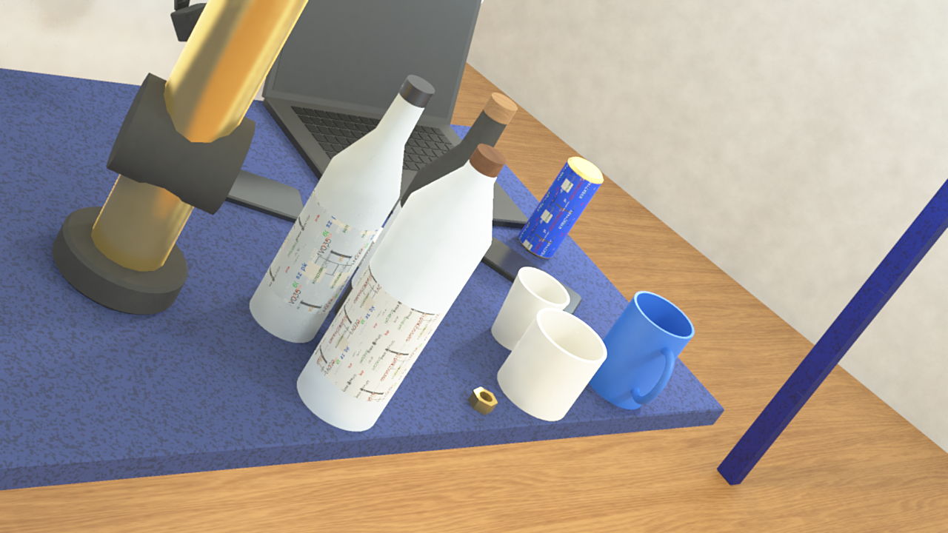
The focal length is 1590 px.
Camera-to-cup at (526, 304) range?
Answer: 1.81 m.
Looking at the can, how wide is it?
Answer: 0.05 m.
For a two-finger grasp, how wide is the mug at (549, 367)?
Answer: 0.09 m.
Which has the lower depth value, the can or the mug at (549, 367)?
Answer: The mug.
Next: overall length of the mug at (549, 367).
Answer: 0.13 m.
